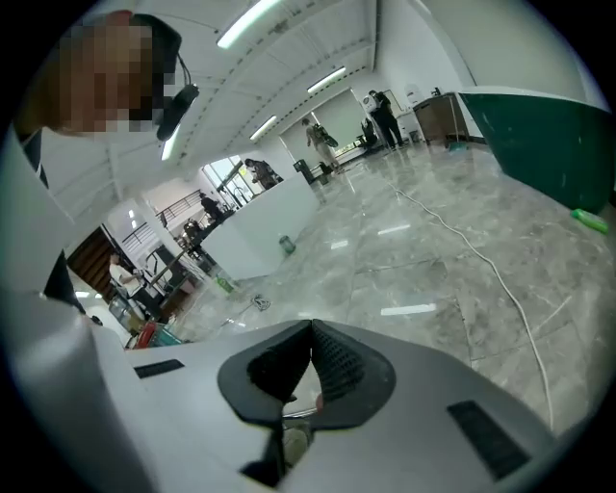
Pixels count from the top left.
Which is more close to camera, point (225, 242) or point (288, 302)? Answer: point (288, 302)
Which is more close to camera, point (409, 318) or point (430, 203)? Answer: point (409, 318)
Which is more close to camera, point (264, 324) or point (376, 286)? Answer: point (376, 286)
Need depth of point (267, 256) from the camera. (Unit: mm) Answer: Depth: 1163 mm.
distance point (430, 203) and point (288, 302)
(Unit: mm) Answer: Best guess: 1109 mm.
